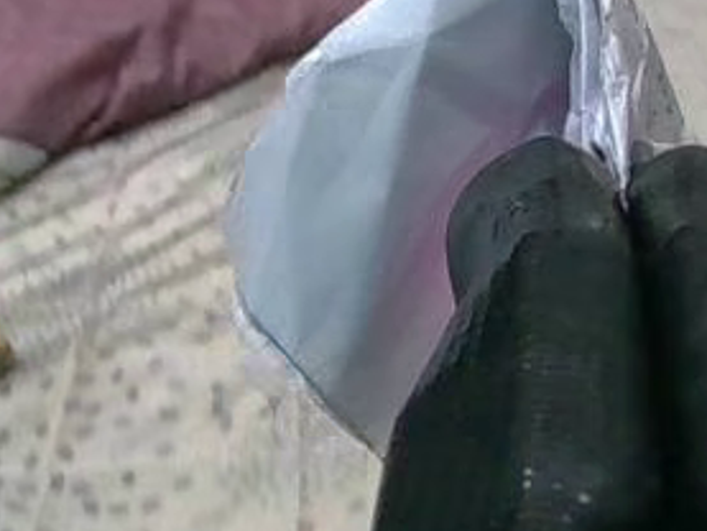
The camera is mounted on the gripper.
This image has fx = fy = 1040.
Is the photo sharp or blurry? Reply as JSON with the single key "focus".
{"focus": "blurry"}
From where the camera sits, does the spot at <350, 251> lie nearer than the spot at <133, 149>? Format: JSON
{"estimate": true}
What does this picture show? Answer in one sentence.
It shows a close-up of dark gripper fingers at a thin, silvery-white wrapper-like item above a pale, speckled surface.
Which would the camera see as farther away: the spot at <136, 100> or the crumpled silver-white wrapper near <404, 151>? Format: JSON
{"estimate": "spot at <136, 100>"}
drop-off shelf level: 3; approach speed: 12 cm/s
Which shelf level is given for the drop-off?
Level 3
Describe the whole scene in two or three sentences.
Dark, rounded gripper fingers on the right side are at a shiny, crumpled silvery-white sheet or wrapper. Below it is a pale surface with dark speckles and some stripes. A dusky pink or mauve fabric-like item lies in the upper left corner.
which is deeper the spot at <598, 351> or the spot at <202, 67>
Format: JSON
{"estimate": "spot at <202, 67>"}
